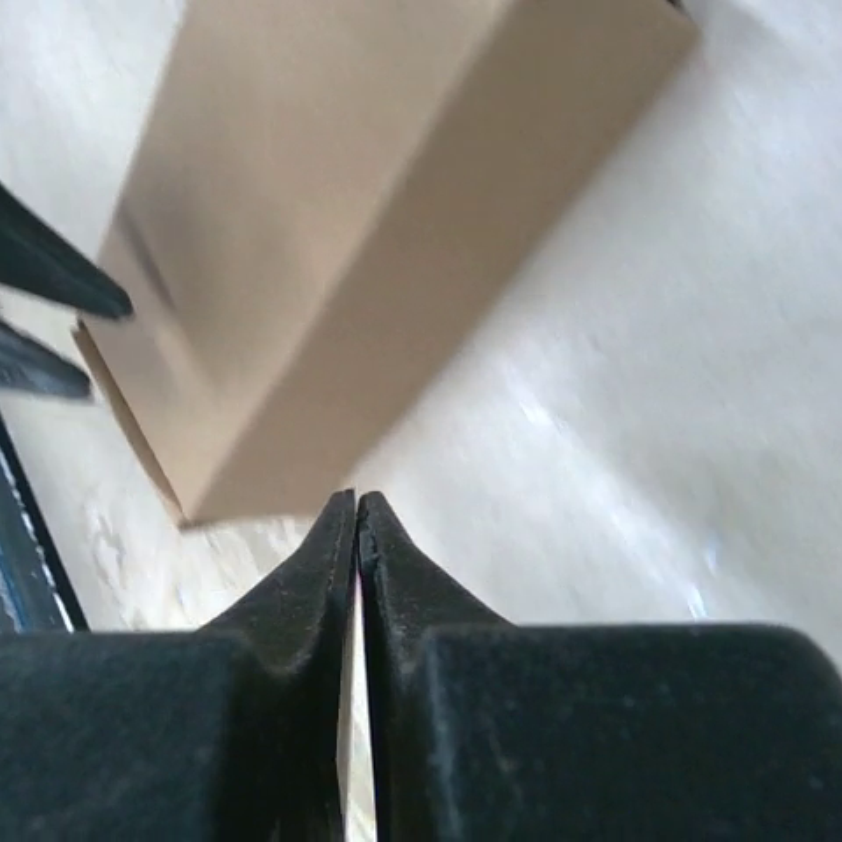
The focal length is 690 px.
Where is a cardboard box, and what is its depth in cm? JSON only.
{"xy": [353, 167], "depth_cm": 14.6}
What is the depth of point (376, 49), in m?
0.137
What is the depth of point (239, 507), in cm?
21.8
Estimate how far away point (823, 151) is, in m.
0.132
